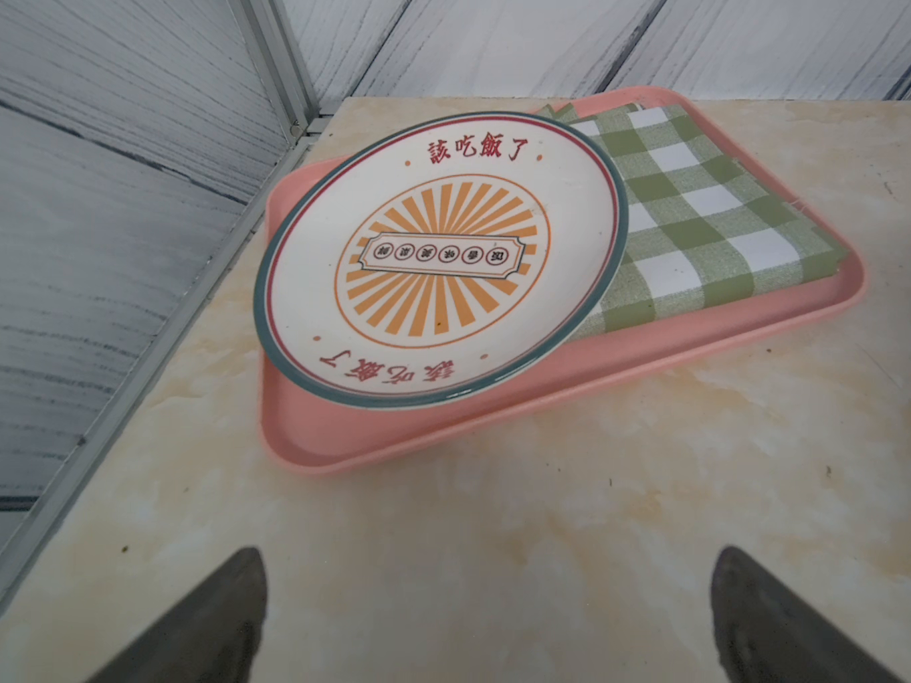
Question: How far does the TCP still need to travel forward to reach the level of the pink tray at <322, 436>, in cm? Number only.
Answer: 9.2

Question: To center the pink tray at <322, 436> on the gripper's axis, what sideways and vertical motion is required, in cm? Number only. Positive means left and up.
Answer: [6.7, -5.4]

